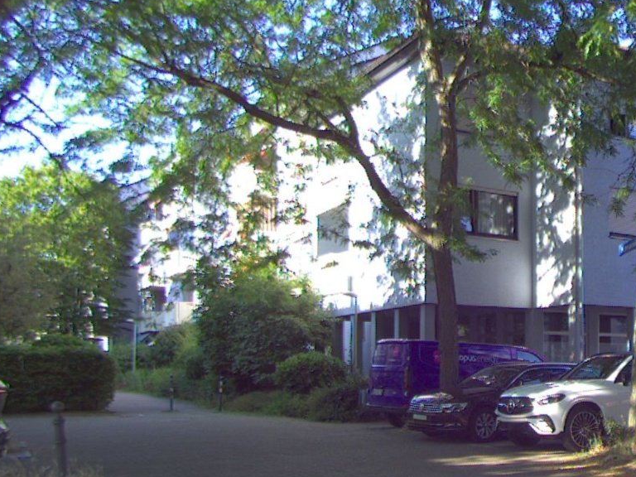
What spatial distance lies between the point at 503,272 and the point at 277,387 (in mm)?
7731

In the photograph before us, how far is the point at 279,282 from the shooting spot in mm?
27701

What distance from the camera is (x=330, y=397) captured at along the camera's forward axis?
2139 centimetres

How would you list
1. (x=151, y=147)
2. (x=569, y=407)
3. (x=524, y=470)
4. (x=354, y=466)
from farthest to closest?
(x=151, y=147)
(x=569, y=407)
(x=354, y=466)
(x=524, y=470)

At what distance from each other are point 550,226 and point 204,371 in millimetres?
14494

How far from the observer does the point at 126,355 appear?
1930 inches

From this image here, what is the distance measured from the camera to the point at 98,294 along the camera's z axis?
57.7 meters

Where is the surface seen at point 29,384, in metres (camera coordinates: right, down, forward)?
(-7.47, 3.82, 23.78)

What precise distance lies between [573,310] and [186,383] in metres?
16.8

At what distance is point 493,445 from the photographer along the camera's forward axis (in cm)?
1283

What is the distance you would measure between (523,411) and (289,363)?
12.2 meters

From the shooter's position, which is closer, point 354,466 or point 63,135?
point 354,466

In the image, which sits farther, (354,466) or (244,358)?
(244,358)

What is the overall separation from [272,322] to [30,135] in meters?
10.8

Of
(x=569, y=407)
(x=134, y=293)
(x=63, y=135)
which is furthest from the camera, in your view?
(x=134, y=293)

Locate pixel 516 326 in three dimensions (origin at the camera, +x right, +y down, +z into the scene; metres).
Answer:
(6.86, 2.87, 27.88)

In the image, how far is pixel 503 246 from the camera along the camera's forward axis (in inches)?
909

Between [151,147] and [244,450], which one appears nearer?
[244,450]

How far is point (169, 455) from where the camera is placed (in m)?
13.0

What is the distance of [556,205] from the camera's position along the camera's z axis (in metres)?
22.2

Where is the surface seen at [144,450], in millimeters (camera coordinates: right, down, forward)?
(-2640, 3185, 13400)

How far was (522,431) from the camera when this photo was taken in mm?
13545

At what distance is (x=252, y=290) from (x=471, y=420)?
954cm
